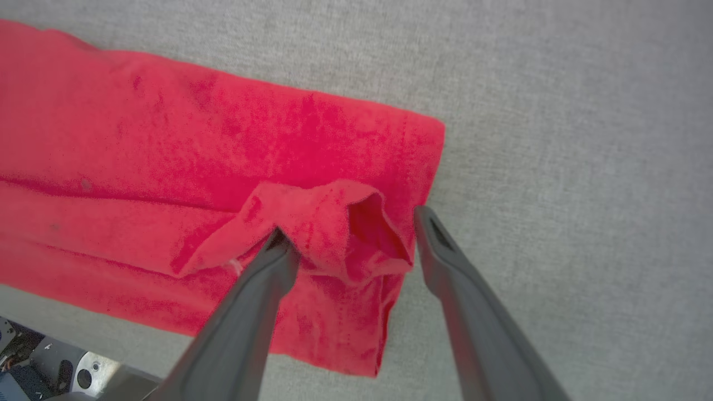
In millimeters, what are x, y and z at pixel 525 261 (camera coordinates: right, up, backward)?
(81, -30, -129)

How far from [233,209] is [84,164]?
77 millimetres

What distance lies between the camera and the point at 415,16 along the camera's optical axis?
12.9 centimetres

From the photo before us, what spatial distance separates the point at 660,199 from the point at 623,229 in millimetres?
25

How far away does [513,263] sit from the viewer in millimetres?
129

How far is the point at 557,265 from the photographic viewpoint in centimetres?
12.9

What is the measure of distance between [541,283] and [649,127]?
95 millimetres

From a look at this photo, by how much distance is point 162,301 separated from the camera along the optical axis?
0.129 metres

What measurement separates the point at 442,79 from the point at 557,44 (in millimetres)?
60

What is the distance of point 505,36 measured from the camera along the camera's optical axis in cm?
12.9

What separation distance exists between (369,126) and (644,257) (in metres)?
0.150

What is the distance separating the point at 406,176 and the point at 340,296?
0.061m

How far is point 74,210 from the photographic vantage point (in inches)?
4.82

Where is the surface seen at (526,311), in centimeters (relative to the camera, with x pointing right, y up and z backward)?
(8.3, -5.5, -13.0)

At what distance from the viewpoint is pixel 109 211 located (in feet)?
0.400

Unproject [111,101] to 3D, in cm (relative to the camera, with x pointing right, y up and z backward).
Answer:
(-11.3, 4.5, -12.2)

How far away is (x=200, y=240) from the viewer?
0.121 metres

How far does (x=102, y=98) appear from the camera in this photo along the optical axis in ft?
0.401
